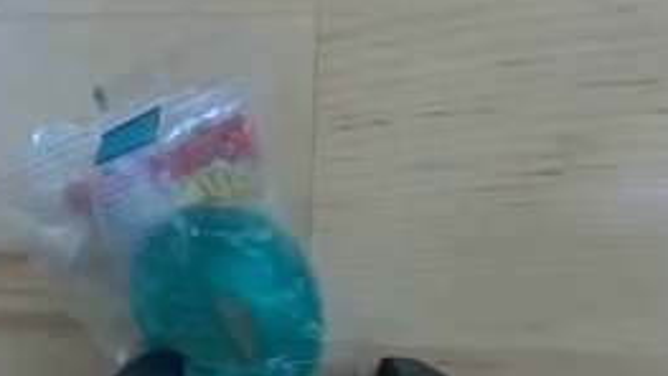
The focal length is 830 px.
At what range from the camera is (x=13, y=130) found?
102 mm

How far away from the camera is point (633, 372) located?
4.48 inches

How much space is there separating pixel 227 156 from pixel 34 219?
0.087 feet

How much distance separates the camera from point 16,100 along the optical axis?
0.10m

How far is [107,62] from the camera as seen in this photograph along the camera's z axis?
0.10 m

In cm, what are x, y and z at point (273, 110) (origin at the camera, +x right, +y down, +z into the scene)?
(-0.8, -1.0, 10.5)

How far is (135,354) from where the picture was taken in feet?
0.34

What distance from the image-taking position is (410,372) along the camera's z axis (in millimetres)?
100

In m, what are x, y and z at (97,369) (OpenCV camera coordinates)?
(-0.032, 0.024, 0.106)

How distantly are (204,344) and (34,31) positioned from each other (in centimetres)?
4.5

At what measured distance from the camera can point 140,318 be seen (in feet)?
0.33

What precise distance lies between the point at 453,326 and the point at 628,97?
0.118ft

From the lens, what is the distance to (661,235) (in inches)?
4.42

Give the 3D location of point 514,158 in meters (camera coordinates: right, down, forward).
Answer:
(0.022, -0.003, 0.109)

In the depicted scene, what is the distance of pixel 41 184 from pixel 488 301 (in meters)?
0.06

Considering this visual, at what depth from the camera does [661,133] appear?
4.37 inches

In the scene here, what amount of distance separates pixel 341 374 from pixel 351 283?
0.01 metres
